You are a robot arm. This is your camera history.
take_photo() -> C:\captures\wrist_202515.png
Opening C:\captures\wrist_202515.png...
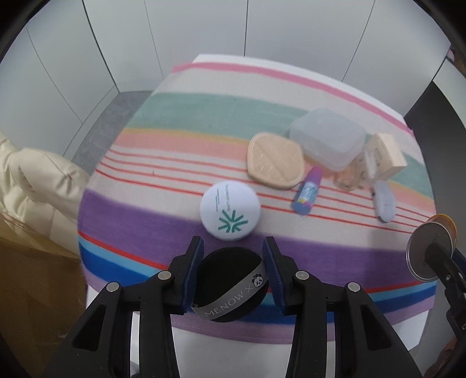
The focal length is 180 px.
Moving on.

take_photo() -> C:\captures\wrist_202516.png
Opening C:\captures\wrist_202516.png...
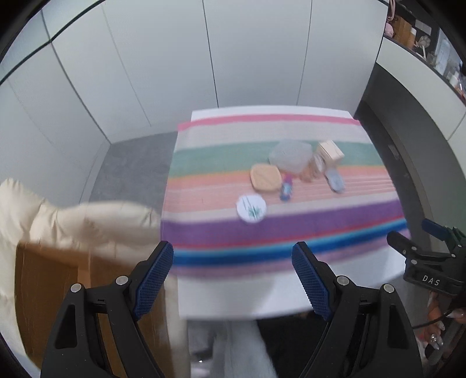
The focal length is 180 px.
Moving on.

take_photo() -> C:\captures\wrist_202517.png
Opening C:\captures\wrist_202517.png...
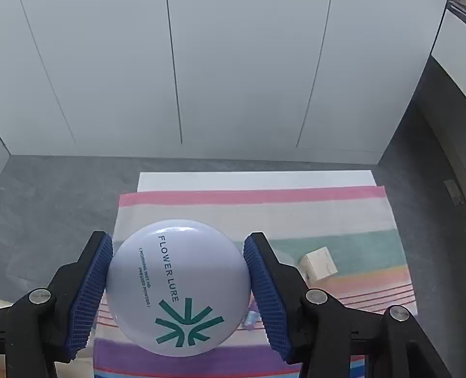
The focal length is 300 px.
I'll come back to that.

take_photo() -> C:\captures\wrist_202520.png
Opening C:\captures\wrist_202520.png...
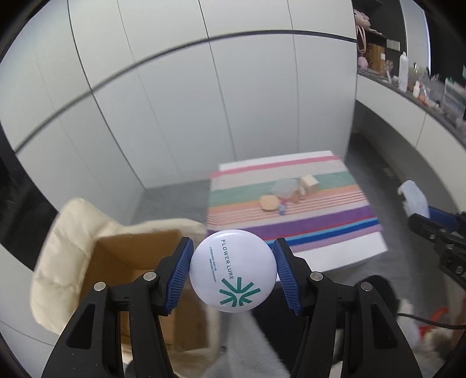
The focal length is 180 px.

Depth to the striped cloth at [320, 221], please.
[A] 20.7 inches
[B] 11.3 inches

A

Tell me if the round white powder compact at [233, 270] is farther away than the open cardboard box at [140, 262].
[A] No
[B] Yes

A

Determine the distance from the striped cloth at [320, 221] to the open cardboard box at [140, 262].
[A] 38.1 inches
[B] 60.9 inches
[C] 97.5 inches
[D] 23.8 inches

D

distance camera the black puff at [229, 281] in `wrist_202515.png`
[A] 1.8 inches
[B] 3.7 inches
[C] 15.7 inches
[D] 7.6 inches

B

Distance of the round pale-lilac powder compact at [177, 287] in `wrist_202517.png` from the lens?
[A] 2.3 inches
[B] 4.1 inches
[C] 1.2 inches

B

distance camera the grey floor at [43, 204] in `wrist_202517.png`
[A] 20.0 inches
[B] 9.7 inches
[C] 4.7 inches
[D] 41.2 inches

D

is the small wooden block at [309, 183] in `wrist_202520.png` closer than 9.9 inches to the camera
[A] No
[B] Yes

A

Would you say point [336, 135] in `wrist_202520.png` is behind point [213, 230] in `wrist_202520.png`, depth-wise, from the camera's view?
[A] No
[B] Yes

B

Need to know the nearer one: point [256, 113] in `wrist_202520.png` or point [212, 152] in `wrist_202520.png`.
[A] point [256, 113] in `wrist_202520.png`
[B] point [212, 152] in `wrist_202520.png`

A

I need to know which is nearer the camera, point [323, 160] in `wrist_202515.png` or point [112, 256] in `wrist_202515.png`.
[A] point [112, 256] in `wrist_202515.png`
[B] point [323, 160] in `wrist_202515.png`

A

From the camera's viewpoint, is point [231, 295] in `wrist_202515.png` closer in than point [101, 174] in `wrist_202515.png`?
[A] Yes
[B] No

A

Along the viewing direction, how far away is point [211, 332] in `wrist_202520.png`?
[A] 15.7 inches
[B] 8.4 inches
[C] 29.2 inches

A

